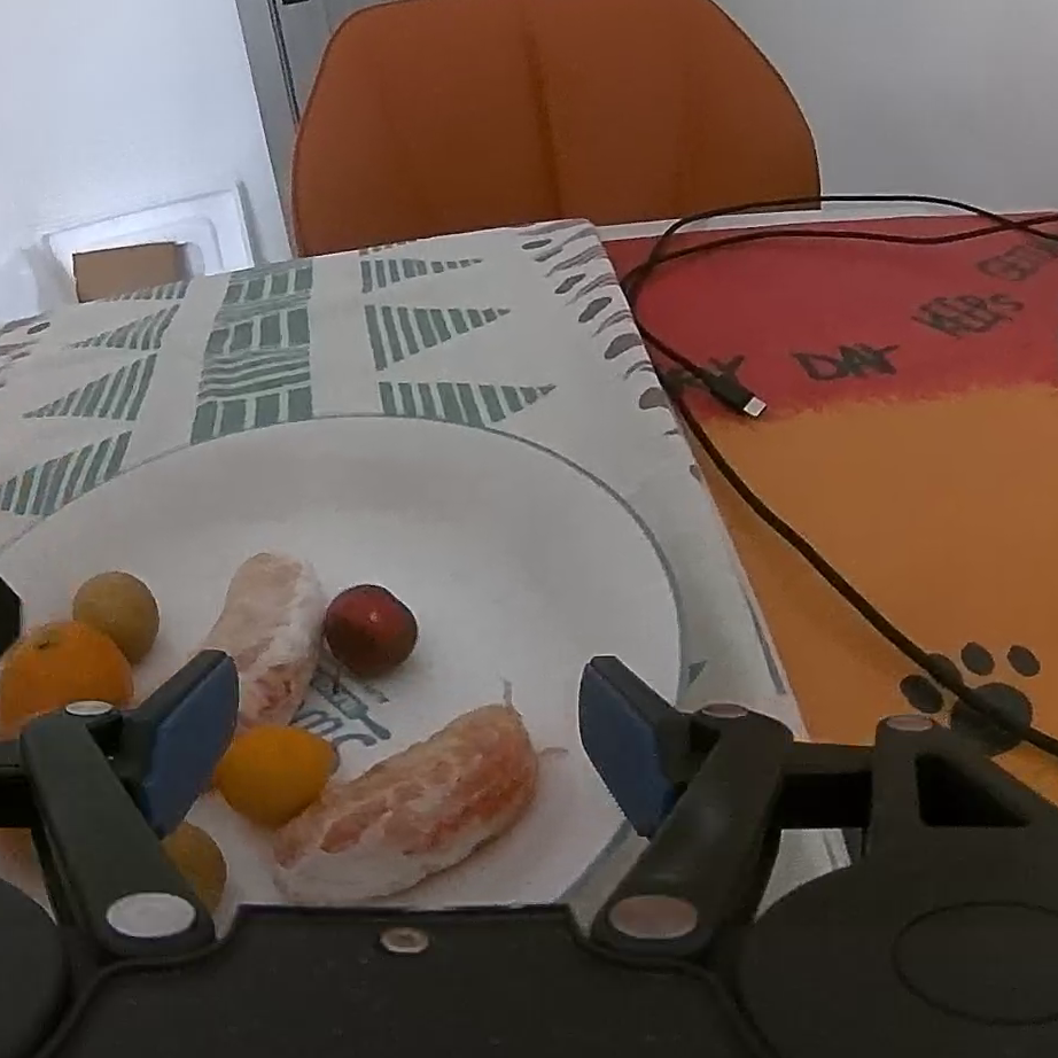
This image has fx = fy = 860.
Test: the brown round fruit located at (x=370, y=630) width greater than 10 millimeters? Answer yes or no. yes
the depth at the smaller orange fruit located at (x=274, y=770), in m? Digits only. 0.187
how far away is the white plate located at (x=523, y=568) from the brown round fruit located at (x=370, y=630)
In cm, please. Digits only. 4.7
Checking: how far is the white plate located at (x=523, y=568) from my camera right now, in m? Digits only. 0.237
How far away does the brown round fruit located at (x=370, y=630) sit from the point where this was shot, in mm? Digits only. 222
